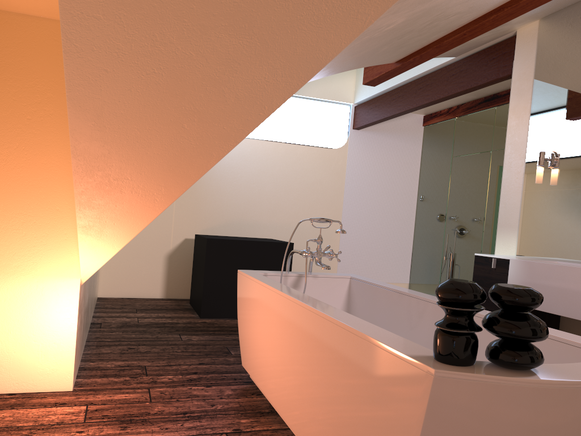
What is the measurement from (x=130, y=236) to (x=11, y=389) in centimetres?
111

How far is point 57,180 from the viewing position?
8.43ft

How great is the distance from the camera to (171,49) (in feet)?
4.41

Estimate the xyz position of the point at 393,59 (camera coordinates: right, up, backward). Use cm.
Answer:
(64, 111, -313)

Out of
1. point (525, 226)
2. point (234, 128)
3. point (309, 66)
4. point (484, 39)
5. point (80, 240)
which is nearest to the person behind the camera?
point (309, 66)

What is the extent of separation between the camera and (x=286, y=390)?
2.21 metres

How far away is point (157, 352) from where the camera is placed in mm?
3526

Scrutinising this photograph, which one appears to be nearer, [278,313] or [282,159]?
[278,313]

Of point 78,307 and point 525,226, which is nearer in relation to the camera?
point 78,307

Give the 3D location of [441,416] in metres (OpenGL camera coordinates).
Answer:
(0.36, -0.43, -1.21)

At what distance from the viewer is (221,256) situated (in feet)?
15.7

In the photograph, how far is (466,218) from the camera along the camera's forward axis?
572 centimetres

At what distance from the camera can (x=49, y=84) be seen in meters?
2.55

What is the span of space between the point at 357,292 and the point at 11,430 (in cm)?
195

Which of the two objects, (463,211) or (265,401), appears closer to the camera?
(265,401)

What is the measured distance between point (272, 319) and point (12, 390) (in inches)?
55.4

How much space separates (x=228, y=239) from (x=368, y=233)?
2.34m

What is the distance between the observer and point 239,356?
11.7ft

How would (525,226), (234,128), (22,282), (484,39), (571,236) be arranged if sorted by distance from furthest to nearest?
(484,39) > (525,226) > (571,236) > (22,282) > (234,128)

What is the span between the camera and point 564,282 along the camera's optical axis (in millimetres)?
2639

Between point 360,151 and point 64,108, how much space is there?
437 cm

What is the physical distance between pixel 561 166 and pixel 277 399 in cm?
236

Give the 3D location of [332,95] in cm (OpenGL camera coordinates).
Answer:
(53, 179, -629)
